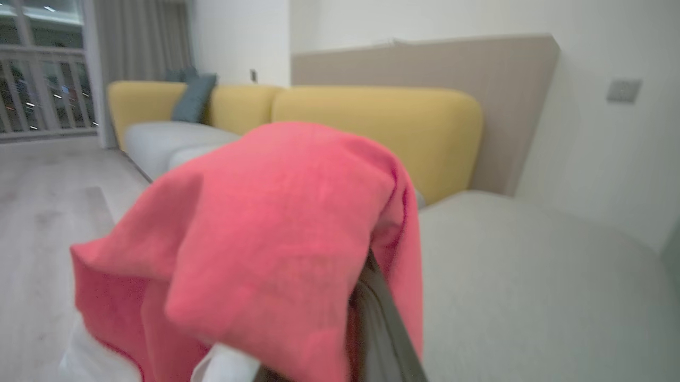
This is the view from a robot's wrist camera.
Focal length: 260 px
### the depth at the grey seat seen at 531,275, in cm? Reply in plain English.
The estimated depth of the grey seat seen at 531,275 from the camera is 41.8 centimeters.

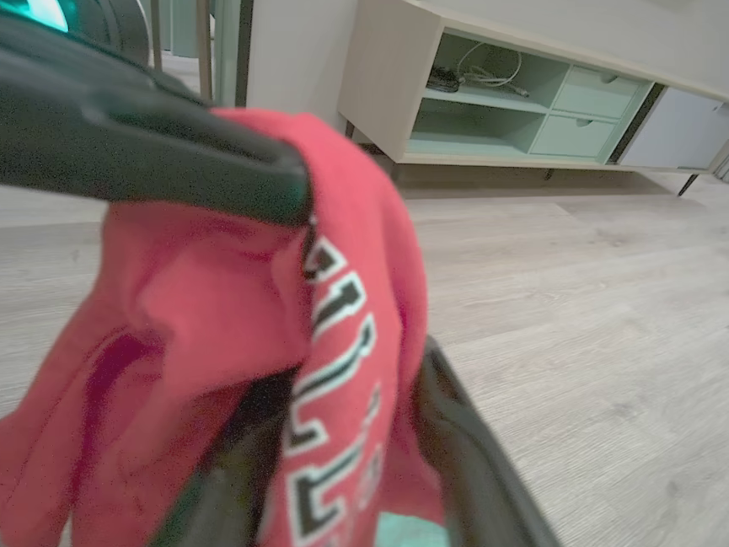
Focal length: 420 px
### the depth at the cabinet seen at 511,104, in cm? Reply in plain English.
The estimated depth of the cabinet seen at 511,104 from the camera is 134.4 centimeters.

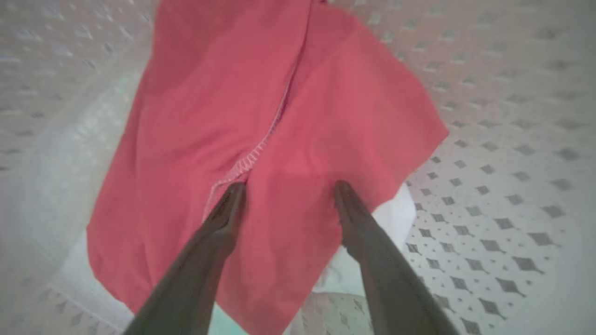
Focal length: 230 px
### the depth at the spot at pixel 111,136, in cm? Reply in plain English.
The estimated depth of the spot at pixel 111,136 from the camera is 13.4 centimeters.

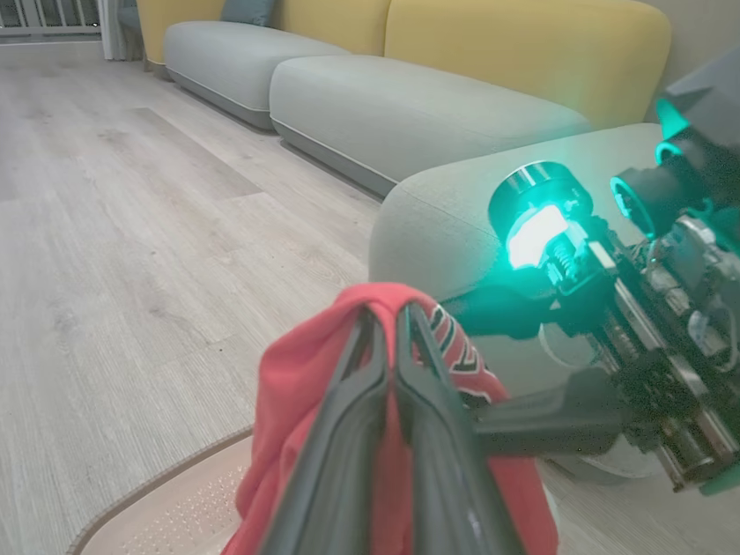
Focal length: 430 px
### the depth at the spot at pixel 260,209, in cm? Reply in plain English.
The estimated depth of the spot at pixel 260,209 from the camera is 139.9 centimeters.

